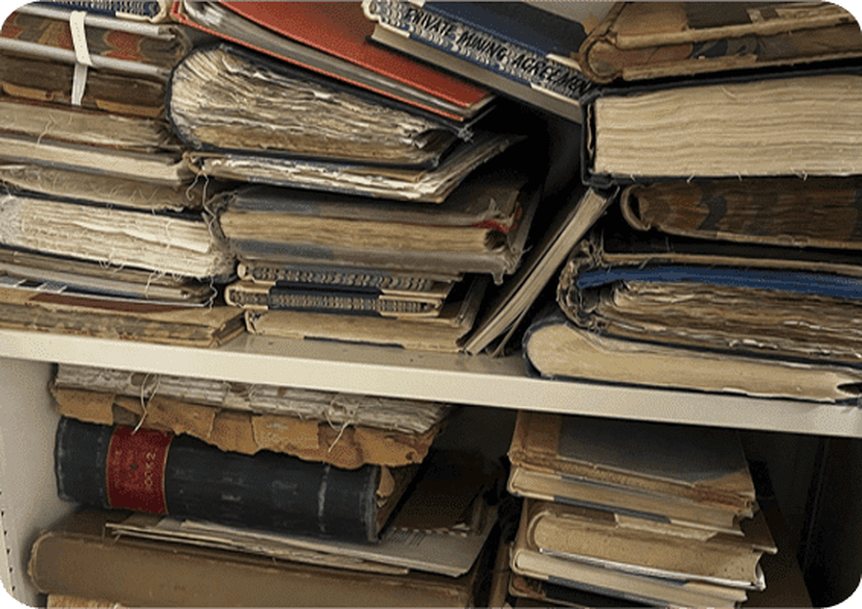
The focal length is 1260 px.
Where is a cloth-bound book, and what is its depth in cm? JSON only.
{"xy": [223, 481], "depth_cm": 130.6}
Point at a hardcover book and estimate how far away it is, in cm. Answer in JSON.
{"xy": [252, 430], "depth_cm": 129.9}
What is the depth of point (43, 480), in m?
1.36
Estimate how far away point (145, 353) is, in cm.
124.2
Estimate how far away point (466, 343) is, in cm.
124.5
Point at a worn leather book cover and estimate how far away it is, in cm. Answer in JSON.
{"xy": [218, 574], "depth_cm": 131.4}
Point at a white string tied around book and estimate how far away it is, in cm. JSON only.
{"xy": [79, 55], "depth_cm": 123.4}
